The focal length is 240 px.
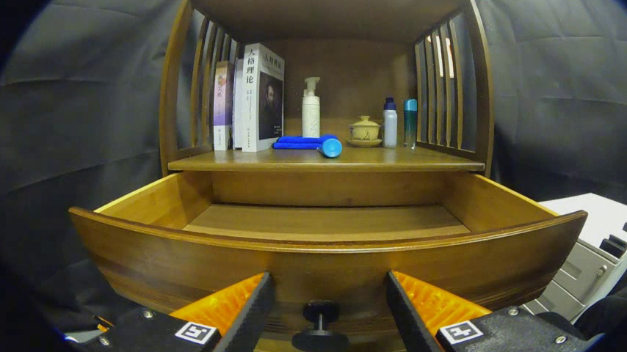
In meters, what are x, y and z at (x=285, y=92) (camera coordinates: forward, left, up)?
(0.640, 0.083, 0.272)

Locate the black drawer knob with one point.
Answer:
(319,328)

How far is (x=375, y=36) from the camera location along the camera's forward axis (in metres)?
0.55

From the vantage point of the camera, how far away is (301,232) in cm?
35.9

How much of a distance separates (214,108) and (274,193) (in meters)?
0.26

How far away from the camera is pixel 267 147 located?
0.53 m

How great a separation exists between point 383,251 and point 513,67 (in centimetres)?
133.0

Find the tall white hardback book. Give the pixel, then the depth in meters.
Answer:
[253, 99], 0.451 meters

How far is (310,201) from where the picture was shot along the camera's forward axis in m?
0.46

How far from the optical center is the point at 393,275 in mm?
126

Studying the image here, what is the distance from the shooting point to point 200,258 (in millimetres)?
140

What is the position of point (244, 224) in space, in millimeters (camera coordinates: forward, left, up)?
(387, 116, -92)

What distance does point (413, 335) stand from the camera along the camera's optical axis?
75 mm

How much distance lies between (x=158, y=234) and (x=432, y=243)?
0.604ft

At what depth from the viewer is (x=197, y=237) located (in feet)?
0.46

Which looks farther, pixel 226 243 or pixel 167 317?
pixel 226 243

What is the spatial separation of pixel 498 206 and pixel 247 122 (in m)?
0.47

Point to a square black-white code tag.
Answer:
(196, 332)

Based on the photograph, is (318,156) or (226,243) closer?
(226,243)
